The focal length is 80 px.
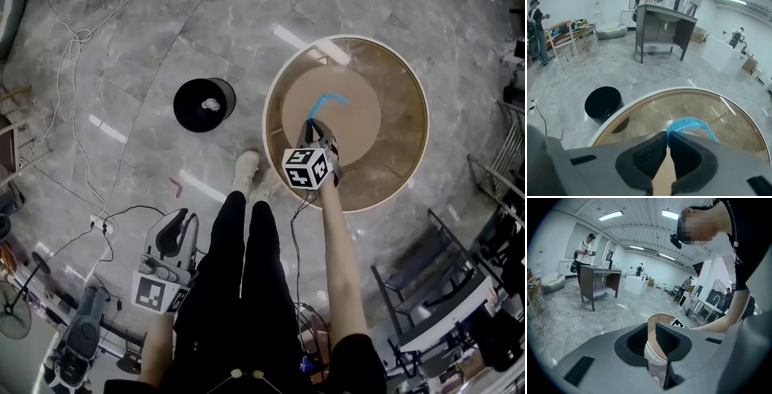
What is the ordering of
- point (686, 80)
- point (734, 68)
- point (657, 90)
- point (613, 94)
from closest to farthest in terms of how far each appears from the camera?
point (613, 94) → point (657, 90) → point (686, 80) → point (734, 68)

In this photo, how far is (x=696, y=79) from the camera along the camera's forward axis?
3.209ft

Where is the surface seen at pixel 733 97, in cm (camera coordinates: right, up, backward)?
(122.4, -1.7, -80.2)

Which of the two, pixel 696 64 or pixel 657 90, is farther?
pixel 696 64

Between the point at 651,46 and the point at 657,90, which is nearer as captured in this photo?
the point at 657,90

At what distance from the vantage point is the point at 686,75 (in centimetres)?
101.8

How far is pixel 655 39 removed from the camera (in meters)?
1.256

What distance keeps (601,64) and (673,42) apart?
129.0 centimetres

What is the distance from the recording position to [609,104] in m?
0.600

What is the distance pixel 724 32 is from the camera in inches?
91.98

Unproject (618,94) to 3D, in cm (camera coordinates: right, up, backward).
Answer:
(-18.9, 2.0, -49.2)

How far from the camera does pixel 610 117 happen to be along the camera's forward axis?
179mm

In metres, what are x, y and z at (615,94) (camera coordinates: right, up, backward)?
(-0.215, 0.020, -0.515)

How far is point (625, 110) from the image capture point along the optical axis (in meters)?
0.193

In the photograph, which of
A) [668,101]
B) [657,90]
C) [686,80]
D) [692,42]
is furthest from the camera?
[692,42]

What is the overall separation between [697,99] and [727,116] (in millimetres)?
172

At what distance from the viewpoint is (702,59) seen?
149.0 centimetres

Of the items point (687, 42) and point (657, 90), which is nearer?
point (657, 90)

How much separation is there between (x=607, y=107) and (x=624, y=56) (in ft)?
3.179

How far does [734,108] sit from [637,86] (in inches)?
31.28

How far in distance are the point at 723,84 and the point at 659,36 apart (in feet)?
4.596

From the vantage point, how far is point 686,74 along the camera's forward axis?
1.041 m

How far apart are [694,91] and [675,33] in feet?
5.019
